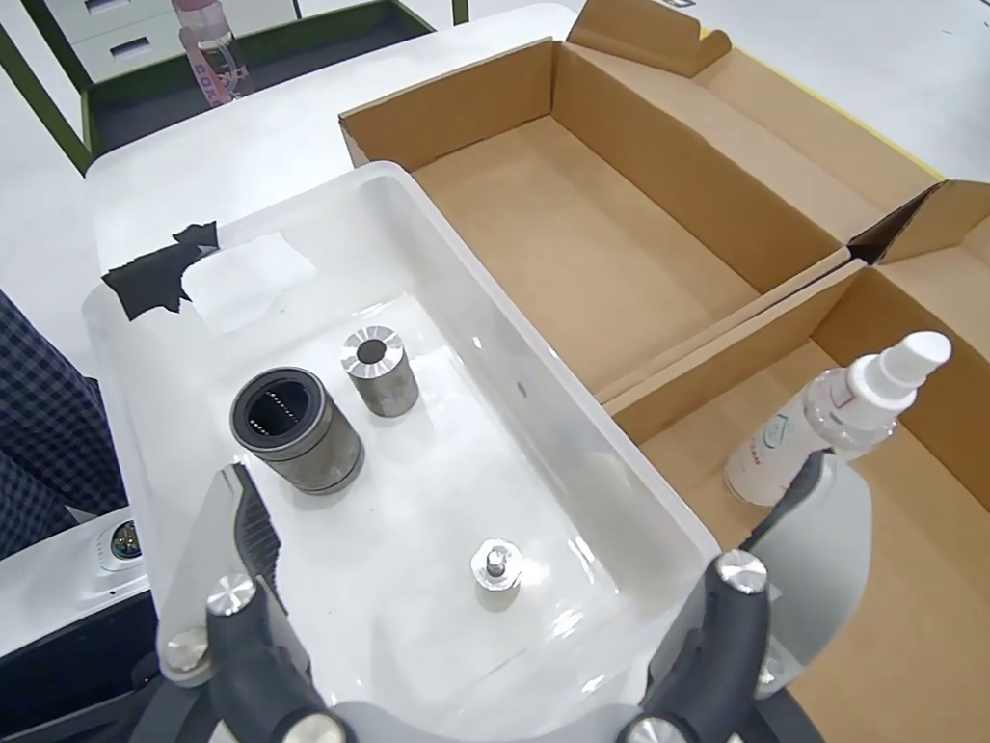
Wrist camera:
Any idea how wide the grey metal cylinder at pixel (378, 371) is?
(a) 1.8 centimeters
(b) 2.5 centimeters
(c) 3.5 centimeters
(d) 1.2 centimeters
(c)
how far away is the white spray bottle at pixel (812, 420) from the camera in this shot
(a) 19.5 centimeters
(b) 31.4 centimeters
(a)
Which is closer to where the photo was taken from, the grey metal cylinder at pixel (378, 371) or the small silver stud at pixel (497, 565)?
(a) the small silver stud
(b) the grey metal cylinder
(a)
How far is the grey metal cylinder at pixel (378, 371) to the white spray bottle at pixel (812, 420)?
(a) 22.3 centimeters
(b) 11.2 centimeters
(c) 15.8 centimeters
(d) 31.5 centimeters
(a)
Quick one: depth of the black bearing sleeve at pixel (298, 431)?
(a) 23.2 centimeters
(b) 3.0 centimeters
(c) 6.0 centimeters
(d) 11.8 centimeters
(a)
